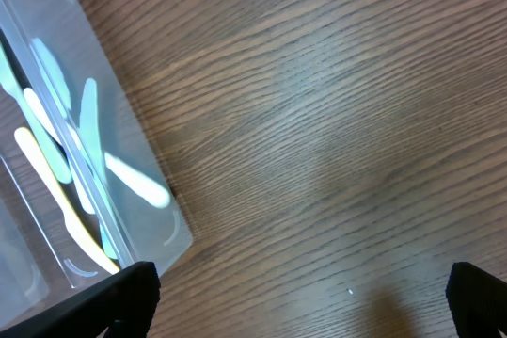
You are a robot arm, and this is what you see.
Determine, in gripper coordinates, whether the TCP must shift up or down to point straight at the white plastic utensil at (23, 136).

Move the gripper down.

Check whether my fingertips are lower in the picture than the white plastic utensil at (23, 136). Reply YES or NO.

YES.

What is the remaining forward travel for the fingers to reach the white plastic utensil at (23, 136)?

Looks like 8.6 in.

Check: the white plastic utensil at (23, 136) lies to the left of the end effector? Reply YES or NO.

YES.

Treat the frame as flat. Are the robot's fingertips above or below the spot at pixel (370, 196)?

The robot's fingertips appear below the spot at pixel (370, 196) in the frame.

